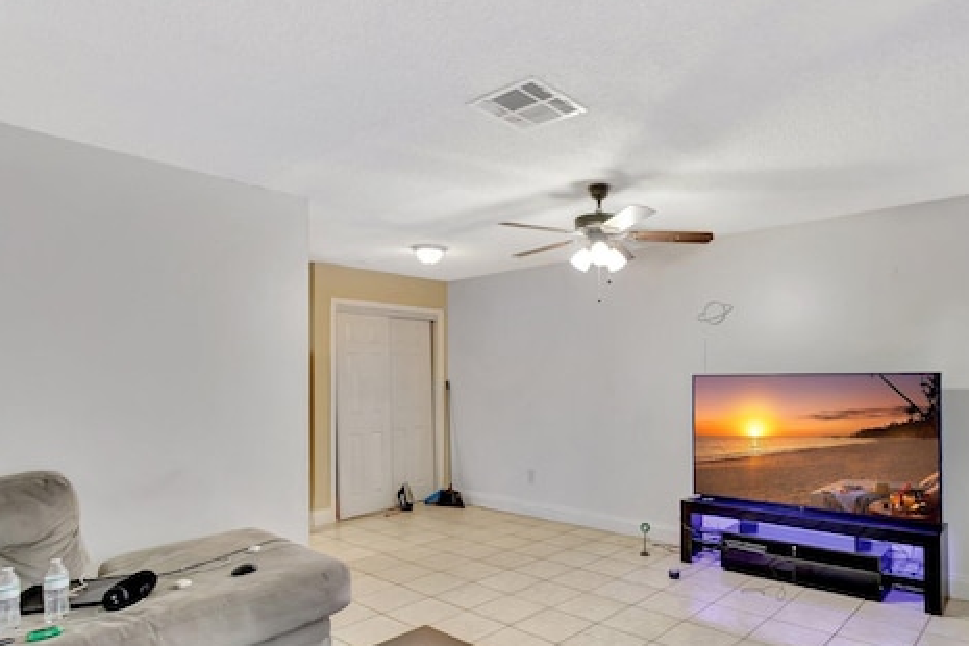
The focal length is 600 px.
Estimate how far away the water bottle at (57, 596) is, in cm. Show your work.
Edge pixels: (55, 558), (55, 625)
Physical size ≈ 23.7 cm
Size in the image = 625 - 558 = 67 px
Depth = focal length · physical size / size in the image = 600 · 23.7 / 67 = 212.2 cm
